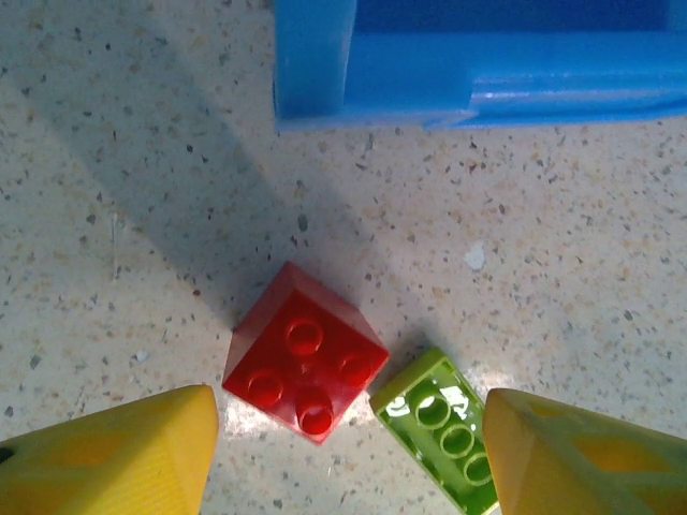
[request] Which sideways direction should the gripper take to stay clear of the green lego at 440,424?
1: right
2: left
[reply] 2
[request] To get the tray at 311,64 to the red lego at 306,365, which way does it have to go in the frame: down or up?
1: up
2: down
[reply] 2
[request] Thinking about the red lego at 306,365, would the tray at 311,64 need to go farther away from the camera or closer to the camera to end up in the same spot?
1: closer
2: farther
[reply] 2
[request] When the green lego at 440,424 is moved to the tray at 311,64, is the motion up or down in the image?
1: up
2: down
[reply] 1
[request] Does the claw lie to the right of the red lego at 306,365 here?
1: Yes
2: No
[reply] 1
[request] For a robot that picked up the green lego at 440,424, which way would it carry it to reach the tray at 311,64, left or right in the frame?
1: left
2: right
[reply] 1
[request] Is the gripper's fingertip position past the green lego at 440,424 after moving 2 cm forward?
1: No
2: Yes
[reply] 1
